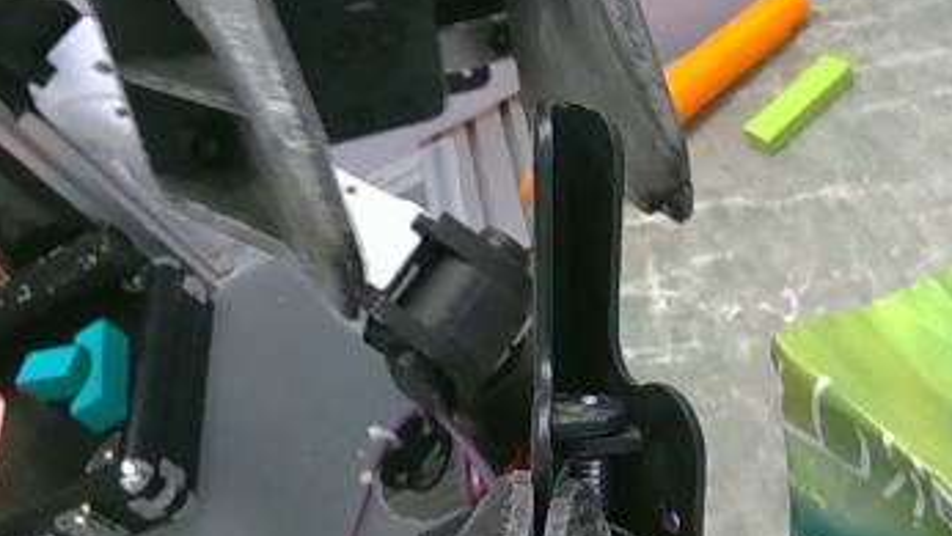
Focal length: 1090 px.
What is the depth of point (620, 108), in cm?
16.8
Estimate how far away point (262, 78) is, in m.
0.150
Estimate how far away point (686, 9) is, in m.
0.795
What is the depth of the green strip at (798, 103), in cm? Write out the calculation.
Actual size ~ 7.6 cm
Edges: (758, 141), (843, 63)
Size in the image = sqrt((843 - 758)**2 + (141 - 63)**2) = 115 px
Depth = focal length * actual size / size in the image = 1090 * 7.6 / 115 = 72.0 cm
